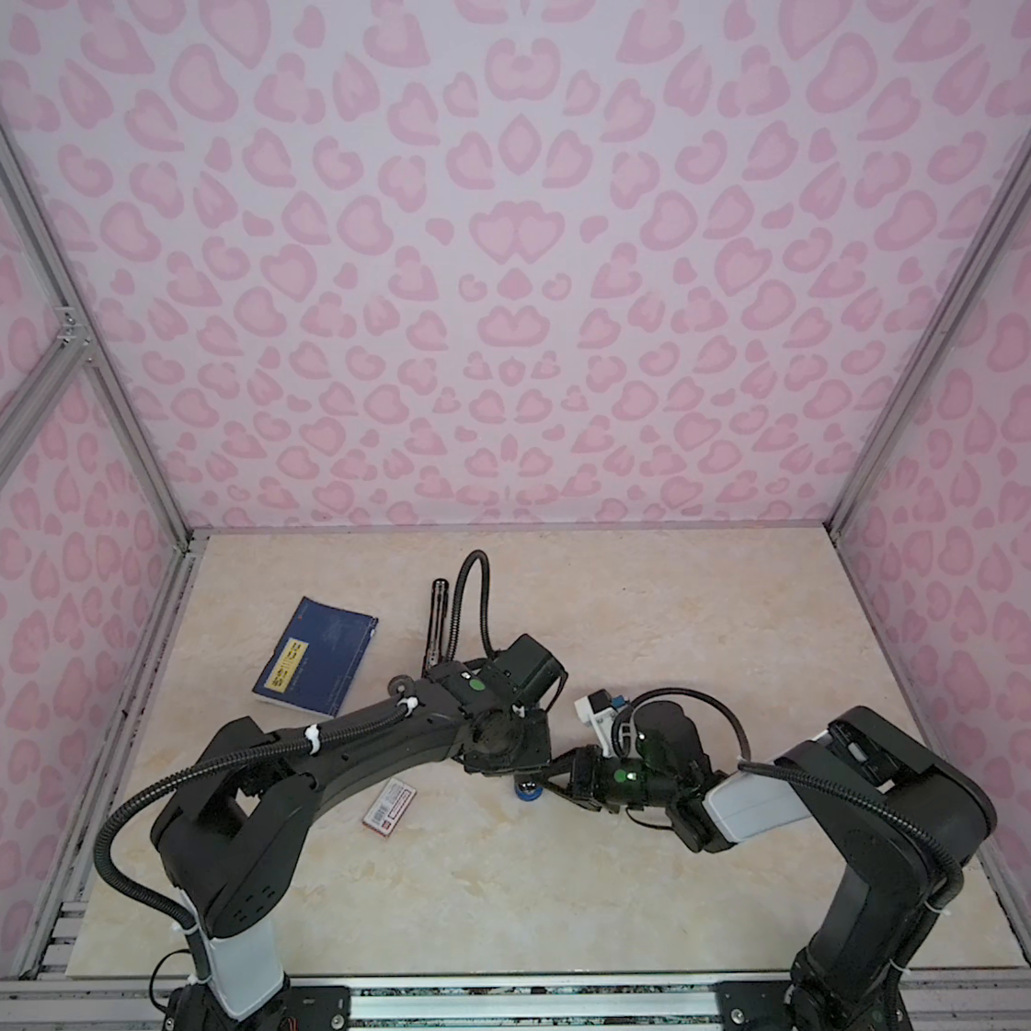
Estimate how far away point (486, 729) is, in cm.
62.6
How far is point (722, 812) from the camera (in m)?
0.693
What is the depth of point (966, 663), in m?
0.976
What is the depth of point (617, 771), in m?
0.826
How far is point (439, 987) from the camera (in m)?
0.782
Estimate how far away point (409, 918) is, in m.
0.822
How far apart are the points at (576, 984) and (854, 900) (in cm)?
34.7
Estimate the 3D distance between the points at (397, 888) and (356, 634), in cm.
38.6
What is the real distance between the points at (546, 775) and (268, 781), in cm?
48.2
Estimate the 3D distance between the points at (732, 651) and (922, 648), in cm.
29.4
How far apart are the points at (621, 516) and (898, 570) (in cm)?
45.5
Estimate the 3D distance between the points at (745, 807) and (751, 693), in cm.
39.3
